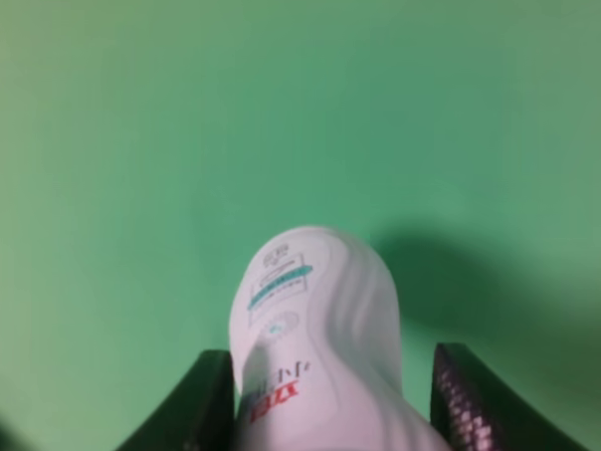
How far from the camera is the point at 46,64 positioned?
0.24 metres

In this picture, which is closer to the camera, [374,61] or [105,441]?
[374,61]

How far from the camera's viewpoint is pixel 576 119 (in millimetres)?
222

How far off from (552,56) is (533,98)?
0.61 inches

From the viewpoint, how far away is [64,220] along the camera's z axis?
0.832 feet

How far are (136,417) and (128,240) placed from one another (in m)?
0.08

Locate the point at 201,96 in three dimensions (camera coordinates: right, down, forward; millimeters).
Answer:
(-38, -50, 235)

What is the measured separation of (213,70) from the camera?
0.23 metres

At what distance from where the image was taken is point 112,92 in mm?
239

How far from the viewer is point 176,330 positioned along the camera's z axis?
259 mm

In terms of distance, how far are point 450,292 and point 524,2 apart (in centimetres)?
11.0

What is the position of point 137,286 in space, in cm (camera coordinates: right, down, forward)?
(-6.8, 2.5, 25.7)

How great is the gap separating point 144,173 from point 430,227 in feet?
0.38

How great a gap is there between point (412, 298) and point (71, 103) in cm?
15.6

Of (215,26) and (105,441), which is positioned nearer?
(215,26)

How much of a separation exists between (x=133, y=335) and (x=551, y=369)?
173 millimetres

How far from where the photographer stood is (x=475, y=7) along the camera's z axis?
0.713 feet

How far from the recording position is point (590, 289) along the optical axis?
0.771 feet

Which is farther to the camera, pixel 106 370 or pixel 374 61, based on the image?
pixel 106 370

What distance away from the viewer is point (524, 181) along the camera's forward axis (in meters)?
0.23

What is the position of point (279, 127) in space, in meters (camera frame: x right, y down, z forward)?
(-0.008, -0.038, 0.235)
